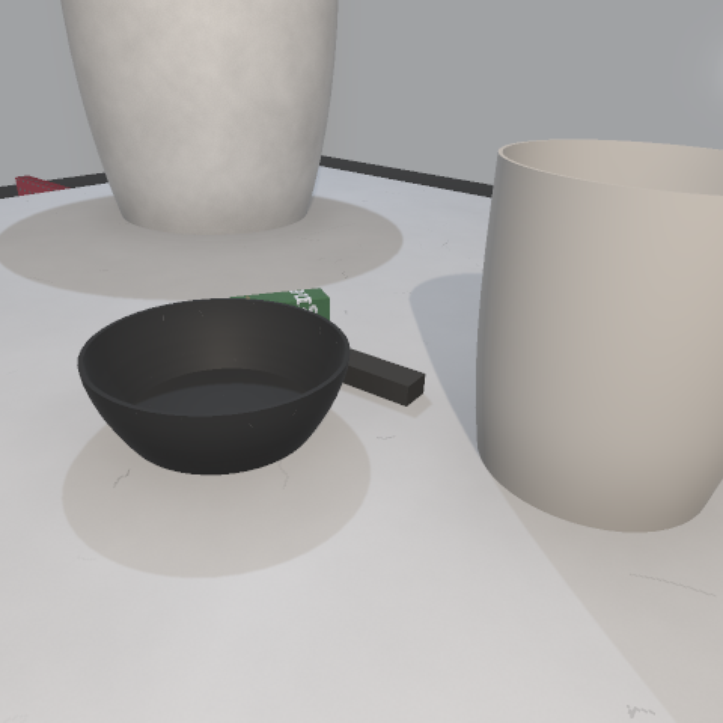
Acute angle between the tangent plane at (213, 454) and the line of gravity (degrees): 24 degrees
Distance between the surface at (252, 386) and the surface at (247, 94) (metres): 0.26 meters
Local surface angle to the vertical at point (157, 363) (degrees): 27 degrees
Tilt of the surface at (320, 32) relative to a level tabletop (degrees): 87 degrees
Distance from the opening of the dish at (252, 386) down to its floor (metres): 0.03 meters
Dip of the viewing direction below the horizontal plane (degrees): 27 degrees
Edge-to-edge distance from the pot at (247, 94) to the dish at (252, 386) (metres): 0.21 meters
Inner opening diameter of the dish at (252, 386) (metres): 0.10 meters
